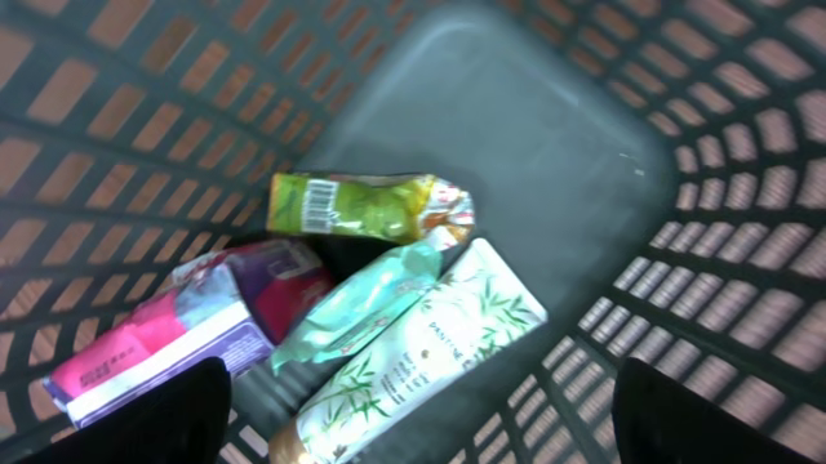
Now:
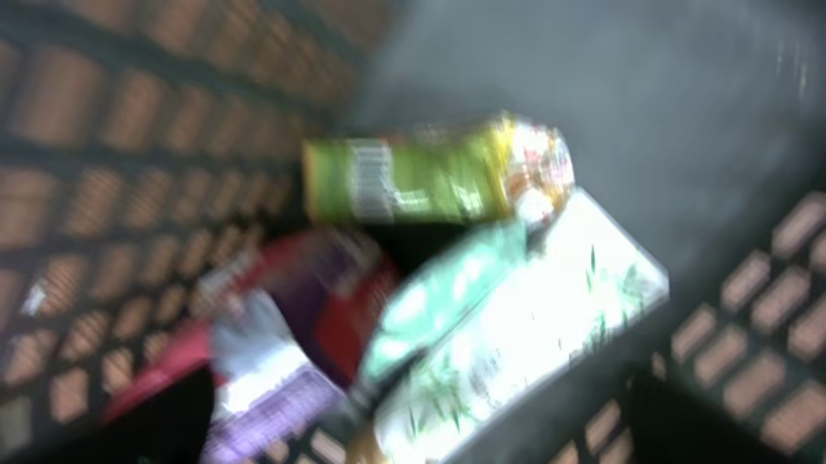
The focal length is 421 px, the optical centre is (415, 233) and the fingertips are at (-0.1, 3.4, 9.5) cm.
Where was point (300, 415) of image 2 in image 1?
[235, 361]
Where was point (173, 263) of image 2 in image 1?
[151, 251]
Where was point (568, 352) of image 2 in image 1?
[462, 362]
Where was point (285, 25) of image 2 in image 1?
[271, 87]
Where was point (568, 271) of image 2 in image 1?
[468, 295]
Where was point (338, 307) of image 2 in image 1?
[280, 288]
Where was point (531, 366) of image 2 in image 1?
[431, 370]
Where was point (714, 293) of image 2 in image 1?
[575, 322]
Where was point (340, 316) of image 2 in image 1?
[280, 296]
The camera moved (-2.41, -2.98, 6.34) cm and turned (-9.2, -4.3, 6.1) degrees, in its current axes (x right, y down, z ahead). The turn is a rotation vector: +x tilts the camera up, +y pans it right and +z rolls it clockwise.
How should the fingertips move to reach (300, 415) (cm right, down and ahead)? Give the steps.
Same point in image 1: (235, 361)
Lens distortion: small
Corrected for the turn = (235, 361) rotated by (9.2, 4.3, -6.1) degrees = (287, 303)
Shift in y = 303 - 415 = -112 px
Pixels from centre = 303 - 233 = 70 px
Depth = (focal length * move down - pixels from centre * move ahead) / shift = (421 * (-2.98) - 70 * 6.34) / (-112) = (-1254.58 - 443.8) / (-112) = -1698.38 / (-112) = 15.2 cm
Right of the camera = (x - centre x) * depth / focal length = (300 - 415) * 15.2 / 421 = -4.2 cm
Down from the camera = (y - centre y) * depth / focal length = (415 - 233) * 15.2 / 421 = 6.6 cm
From the fingertips = (right, down, depth) - fingertips = (-4.2, 6.6, 15.2) - (-0.1, 3.4, 9.5) = (-4.1, 3.2, 5.7) cm
Between the fingers? no
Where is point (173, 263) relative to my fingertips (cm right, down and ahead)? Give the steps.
Same point in image 1: (151, 251)
Lens distortion: small
Corrected for the turn = (151, 251) rotated by (9.2, 4.3, -6.1) degrees = (193, 209)
Shift in y = 209 - 263 = -54 px
Pixels from centre = 209 - 233 = -24 px
Depth = (focal length * move down - pixels from centre * move ahead) / shift = (421 * (-2.98) - (-24) * 6.34) / (-54) = (-1254.58 - (-152.16)) / (-54) = -1102.42 / (-54) = 20.4 cm
Right of the camera = (x - centre x) * depth / focal length = (173 - 415) * 20.4 / 421 = -11.7 cm
Down from the camera = (y - centre y) * depth / focal length = (263 - 233) * 20.4 / 421 = 1.5 cm
From the fingertips = (right, down, depth) - fingertips = (-11.7, 1.5, 20.4) - (-0.1, 3.4, 9.5) = (-11.6, -1.9, 10.9) cm
Between the fingers? no
